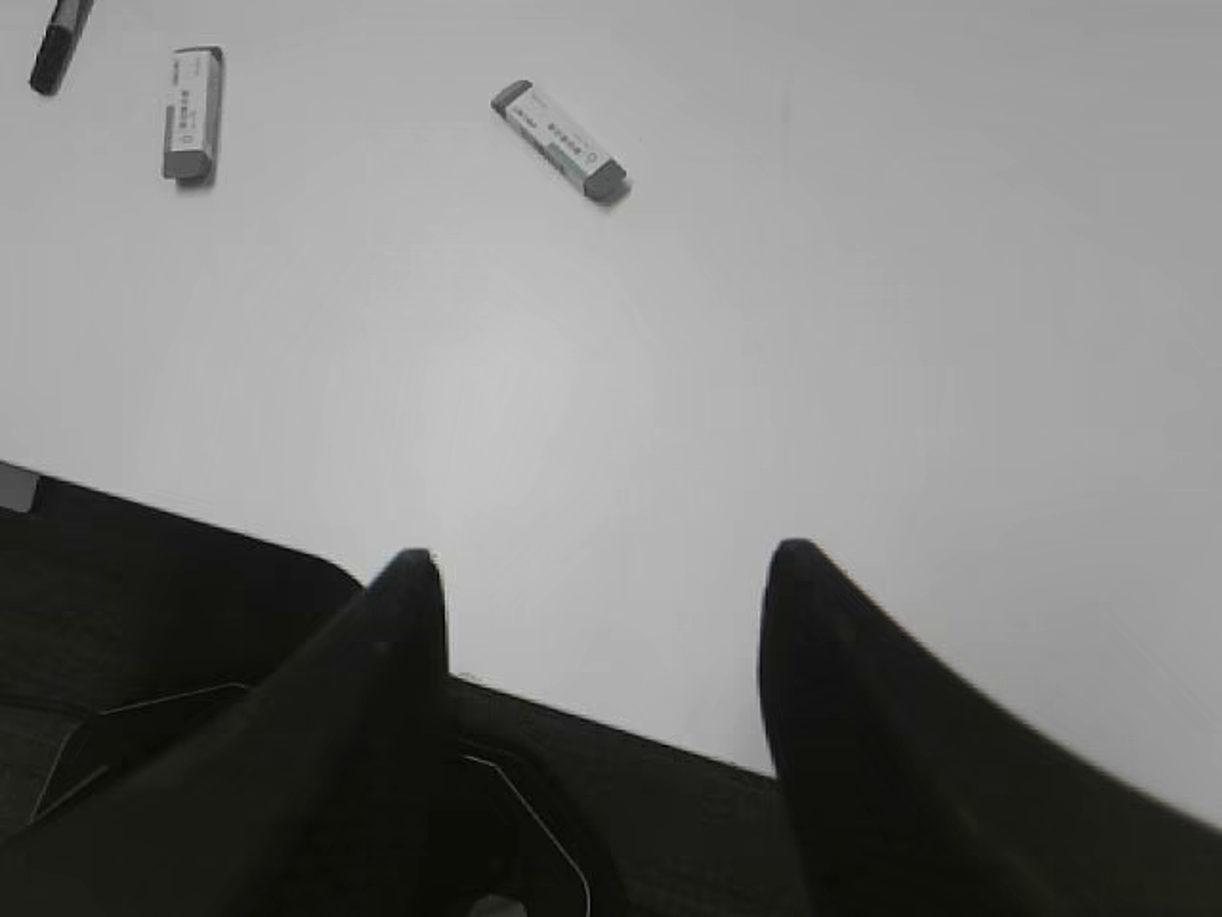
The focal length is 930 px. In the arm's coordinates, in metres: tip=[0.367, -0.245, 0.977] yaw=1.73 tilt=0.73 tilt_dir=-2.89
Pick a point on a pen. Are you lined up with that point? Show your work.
Pen: at (58, 39)
Where the gripper would land if lowered vertically: (648, 676)
Error right in the picture ≈ -0.229 m
Error up in the picture ≈ 0.251 m
Picture right, in the arm's axes = (cos(yaw), sin(yaw)) = (cos(1.73), sin(1.73)) = (-0.159, 0.987)
Picture up, in the arm's axes = (-sin(yaw), cos(yaw)) = (-0.987, -0.159)
Move = error right × picture right + error up × picture up = -0.229 × (-0.159, 0.987) + 0.251 × (-0.987, -0.159) = (-0.211, -0.266) m
Target = tip + move = (0.367, -0.245) + (-0.211, -0.266) = (0.156, -0.511) m
Distance to move = √((-0.211)² + (-0.266)²) = 0.340 m
Lined up (within 0.02 m)? 0.340 ≥ 0.02, so no
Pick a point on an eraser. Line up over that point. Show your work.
Eraser: at (193, 109)
Where the gripper would land if lowered vertically: (648, 676)
Error right in the picture ≈ -0.167 m
Error up in the picture ≈ 0.213 m
Picture right, in the arm's axes = (cos(yaw), sin(yaw)) = (cos(1.73), sin(1.73)) = (-0.159, 0.987)
Picture up, in the arm's axes = (-sin(yaw), cos(yaw)) = (-0.987, -0.159)
Move = error right × picture right + error up × picture up = -0.167 × (-0.159, 0.987) + 0.213 × (-0.987, -0.159) = (-0.184, -0.199) m
Target = tip + move = (0.367, -0.245) + (-0.184, -0.199) = (0.183, -0.444) m
Distance to move = √((-0.184)² + (-0.199)²) = 0.271 m
Lined up before the move (within 0.02 m)? 0.271 ≥ 0.02, so no
